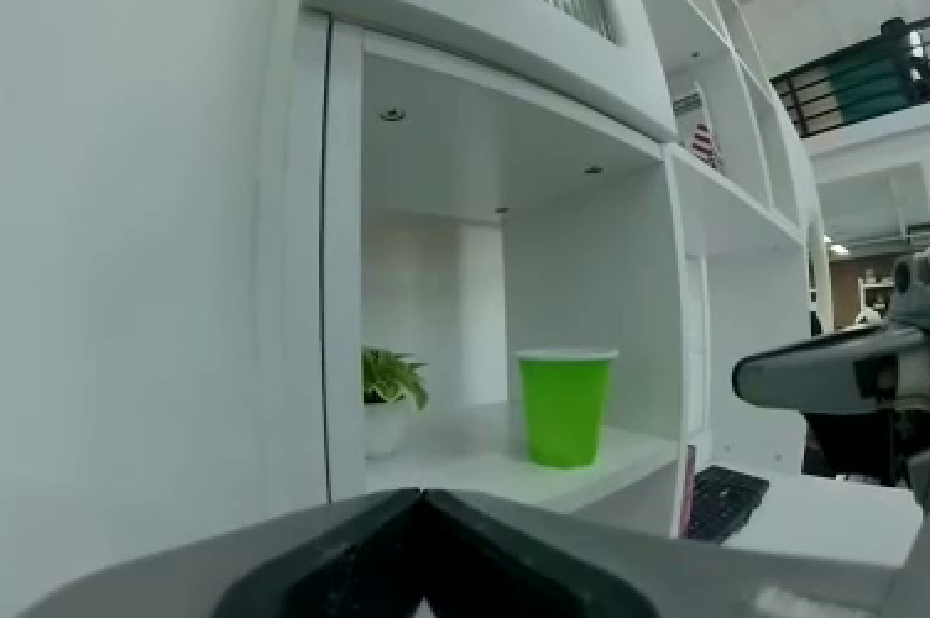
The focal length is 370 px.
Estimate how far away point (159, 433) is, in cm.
27.9
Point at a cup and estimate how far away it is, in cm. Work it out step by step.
Location: (560, 409)
Endpoints: (520, 409), (604, 409)
Span in the image = 604 - 520 = 84 px
True span ≈ 5.6 cm
Depth = focal length × true span / span in the image = 370 × 5.6 / 84 = 24.7 cm
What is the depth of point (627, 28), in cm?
23.8
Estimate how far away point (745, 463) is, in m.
0.66
